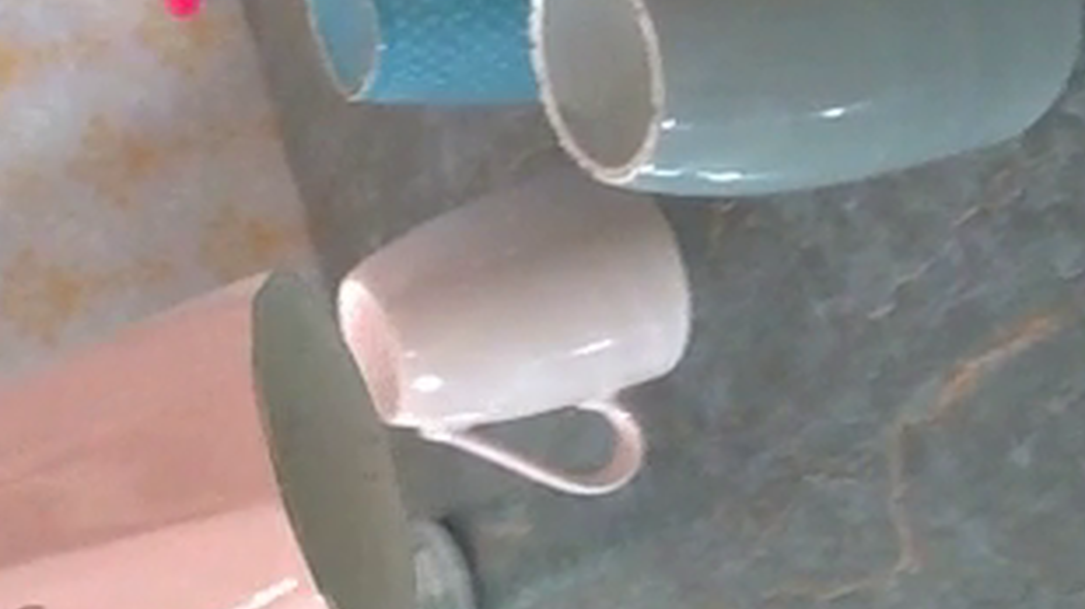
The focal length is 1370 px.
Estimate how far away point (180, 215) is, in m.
0.857
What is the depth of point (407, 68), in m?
0.390
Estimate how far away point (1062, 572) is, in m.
0.349
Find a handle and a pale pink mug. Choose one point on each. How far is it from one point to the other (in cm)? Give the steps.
Handle: at (628, 449), depth ≈ 50.1 cm
Pale pink mug: at (537, 302), depth ≈ 44.8 cm
Gap across the image ≈ 6.4 cm
Depth gap = 50.1 - 44.8 = 5.3 cm
Total distance = √(gap across the image² + depth gap²) = √(6.4² + 5.3²) = 8.3 cm
